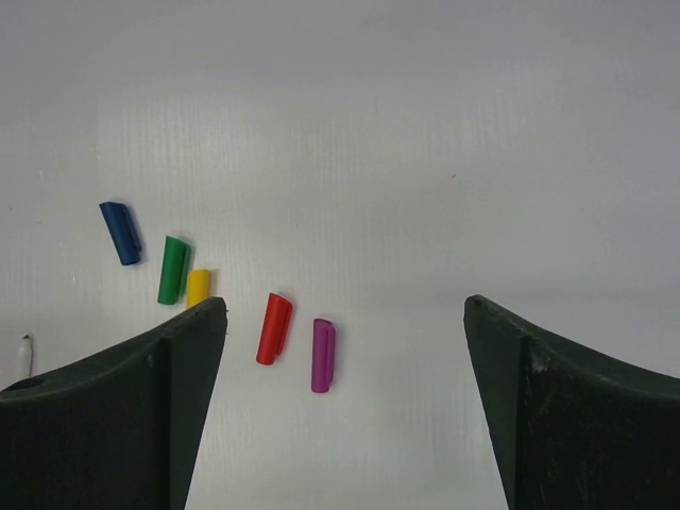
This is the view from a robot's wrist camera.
Does moving the purple cap at column 324, row 329 a short way to the left in the image take it farther from the yellow cap at column 199, row 276?
no
Cutting the photo along a vertical line between the yellow cap at column 199, row 276 and the purple cap at column 324, row 329, which half, left or right, would the yellow cap at column 199, row 276 end up in?
left
